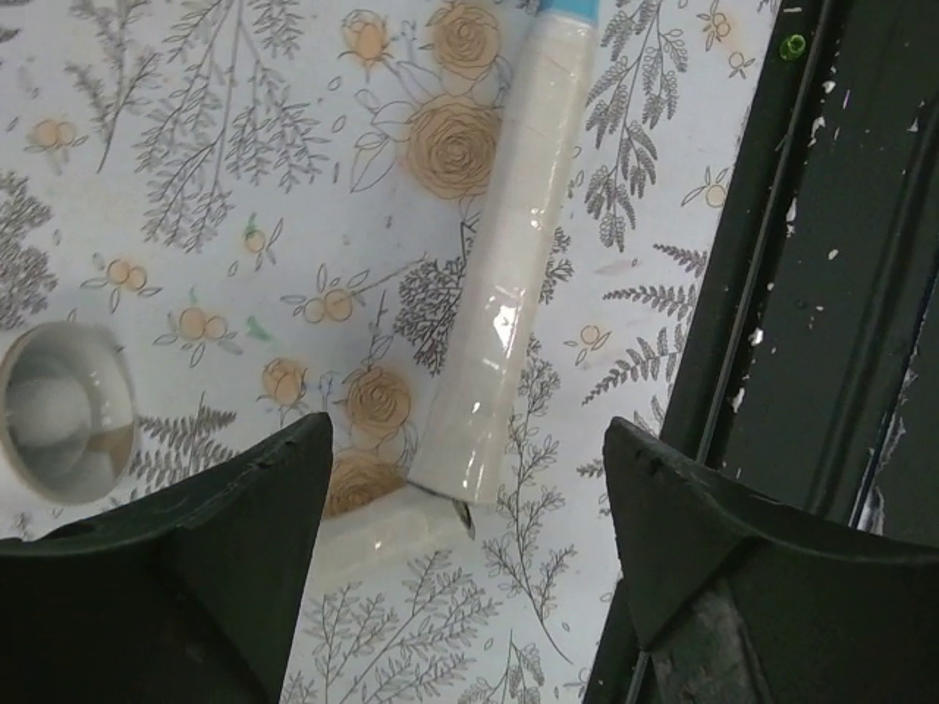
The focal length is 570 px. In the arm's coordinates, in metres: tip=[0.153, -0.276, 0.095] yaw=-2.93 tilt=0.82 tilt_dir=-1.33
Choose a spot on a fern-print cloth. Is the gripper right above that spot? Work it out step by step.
Fern-print cloth: pixel (242, 182)
Spot straight below the gripper: (467, 413)
Offset right in the picture ≈ -0.092 m
Offset up in the picture ≈ 0.084 m
Picture right, in the arm's axes = (cos(yaw), sin(yaw)) = (cos(-2.93), sin(-2.93)) = (-0.978, -0.210)
Picture up, in the arm's axes = (-sin(yaw), cos(yaw)) = (0.210, -0.978)
Move = offset right × picture right + offset up × picture up = -0.092 × (-0.978, -0.210) + 0.084 × (0.210, -0.978) = (0.108, -0.063) m
Target = tip + move = (0.153, -0.276) + (0.108, -0.063) = (0.261, -0.339) m
Length of the move = √(0.108² + (-0.063)²) = 0.125 m
Lined up (within 0.02 m)? 0.125 ≥ 0.02, so no
